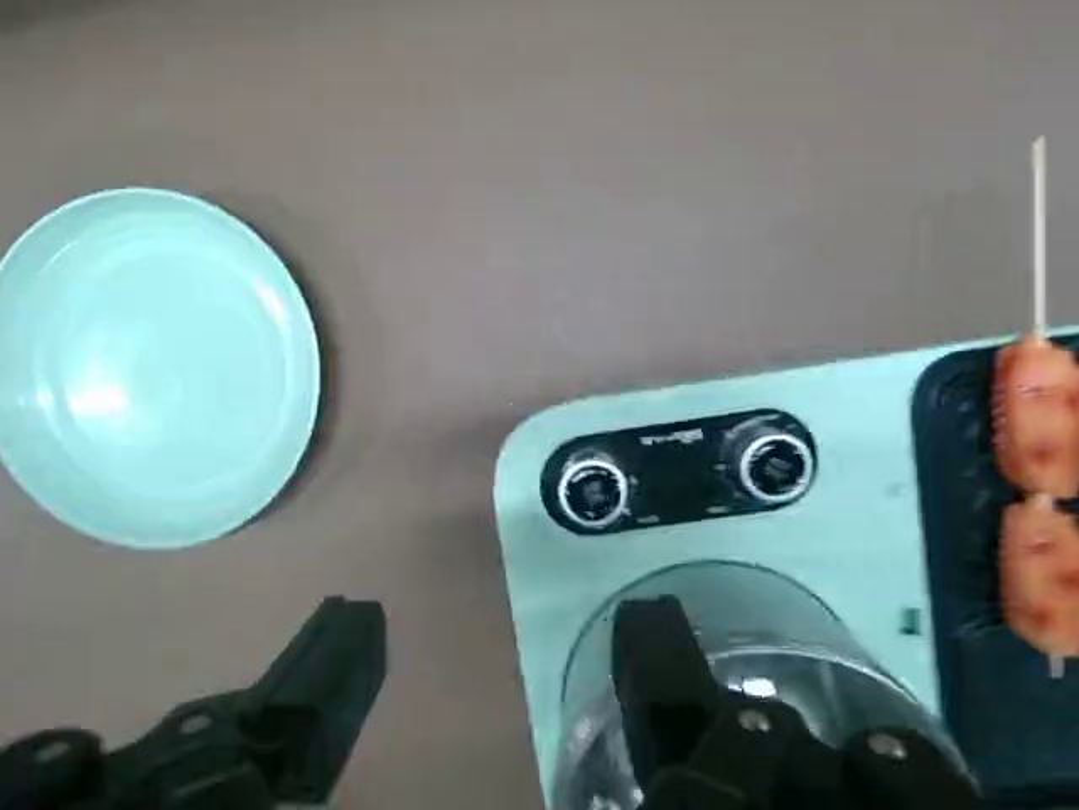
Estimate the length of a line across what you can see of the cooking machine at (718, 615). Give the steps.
Actual size ~ 23.9 cm
Edges: (518, 644), (997, 575)
Size in pixels = sqrt((997 - 518)**2 + (644 - 575)**2) = 484 px
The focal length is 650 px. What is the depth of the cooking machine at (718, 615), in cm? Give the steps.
Distance from the camera = focal length * actual size / size in pixels = 650 * 23.9 / 484 = 32.1 cm
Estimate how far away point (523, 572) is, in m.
0.327
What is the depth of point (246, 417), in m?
0.378
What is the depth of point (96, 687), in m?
0.402
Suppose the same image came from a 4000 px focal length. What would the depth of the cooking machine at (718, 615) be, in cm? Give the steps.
Distance from the camera = focal length * actual size / size in pixels = 4000 * 23.9 / 484 = 197.5 cm
